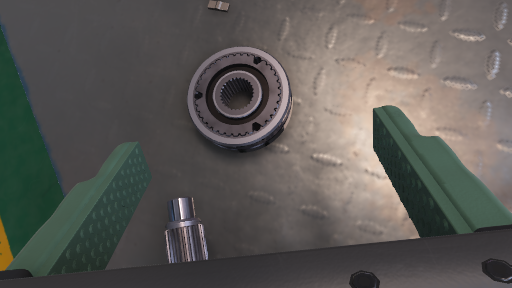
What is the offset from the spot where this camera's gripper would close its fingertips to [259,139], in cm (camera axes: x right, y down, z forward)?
(0.3, -0.3, 9.6)

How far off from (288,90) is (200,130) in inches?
2.81

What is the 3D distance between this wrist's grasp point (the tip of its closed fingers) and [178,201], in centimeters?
9.0

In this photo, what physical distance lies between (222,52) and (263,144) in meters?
0.078

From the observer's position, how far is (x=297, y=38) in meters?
0.288

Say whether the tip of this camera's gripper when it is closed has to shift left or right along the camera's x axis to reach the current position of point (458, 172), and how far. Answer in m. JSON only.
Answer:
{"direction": "right", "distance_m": 0.057}

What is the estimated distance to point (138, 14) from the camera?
1.052 ft

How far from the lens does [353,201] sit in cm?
25.1

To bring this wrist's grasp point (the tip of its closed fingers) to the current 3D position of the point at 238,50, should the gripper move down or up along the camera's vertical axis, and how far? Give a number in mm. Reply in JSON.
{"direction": "up", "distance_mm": 72}

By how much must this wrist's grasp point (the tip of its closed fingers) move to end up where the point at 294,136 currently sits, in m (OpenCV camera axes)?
(0.030, -0.006, 0.117)

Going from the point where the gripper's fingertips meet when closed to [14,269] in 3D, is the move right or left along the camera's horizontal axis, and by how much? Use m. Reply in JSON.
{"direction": "left", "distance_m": 0.061}

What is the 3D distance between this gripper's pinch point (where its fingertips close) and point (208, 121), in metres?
0.112

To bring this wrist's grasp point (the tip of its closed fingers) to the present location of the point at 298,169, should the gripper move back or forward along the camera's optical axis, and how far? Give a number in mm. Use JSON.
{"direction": "forward", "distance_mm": 111}

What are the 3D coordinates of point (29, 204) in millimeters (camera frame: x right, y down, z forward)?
(-664, 177, 1014)

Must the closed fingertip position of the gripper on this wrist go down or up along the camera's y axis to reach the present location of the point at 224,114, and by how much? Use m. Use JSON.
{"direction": "up", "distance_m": 0.022}

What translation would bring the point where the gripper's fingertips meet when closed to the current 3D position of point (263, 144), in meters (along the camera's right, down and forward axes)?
(0.006, 0.000, 0.110)

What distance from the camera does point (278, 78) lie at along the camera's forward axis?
25.6 cm

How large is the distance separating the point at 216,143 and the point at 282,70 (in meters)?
0.073

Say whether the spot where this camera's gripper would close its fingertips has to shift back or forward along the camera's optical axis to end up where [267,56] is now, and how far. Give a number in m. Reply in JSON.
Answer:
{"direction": "forward", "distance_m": 0.109}

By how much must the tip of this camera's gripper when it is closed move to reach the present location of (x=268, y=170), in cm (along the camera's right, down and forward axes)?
(1.0, 2.0, 11.4)
